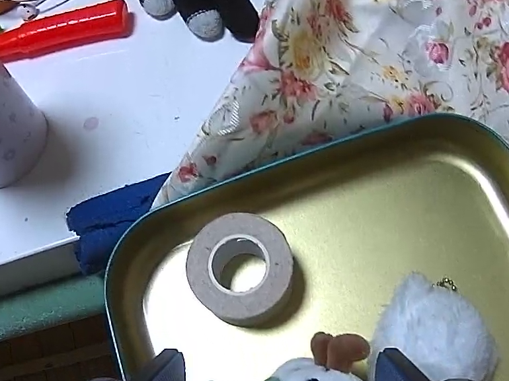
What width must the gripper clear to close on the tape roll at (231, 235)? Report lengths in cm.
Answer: Roughly 4.8 centimetres
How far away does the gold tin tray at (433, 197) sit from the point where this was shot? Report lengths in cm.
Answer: Roughly 23.5 centimetres
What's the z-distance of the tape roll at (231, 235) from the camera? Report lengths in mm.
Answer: Roughly 213 millimetres
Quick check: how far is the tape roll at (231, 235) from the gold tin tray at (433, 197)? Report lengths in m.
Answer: Roughly 0.101 metres
